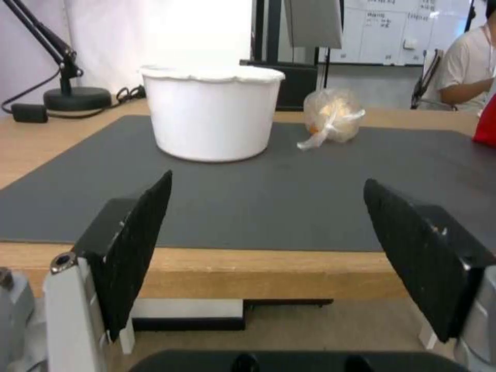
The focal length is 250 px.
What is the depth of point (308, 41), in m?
1.866
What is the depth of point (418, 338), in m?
1.154
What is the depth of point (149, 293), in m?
0.214
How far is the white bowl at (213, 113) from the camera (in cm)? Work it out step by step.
Physical size ~ 18.4 cm
Endpoints: (150, 113), (272, 114)
Size in pixels = sqrt((272 - 150)**2 + (114 - 113)**2) = 122 px
Depth = focal length * physical size / size in pixels = 250 * 18.4 / 122 = 37.7 cm
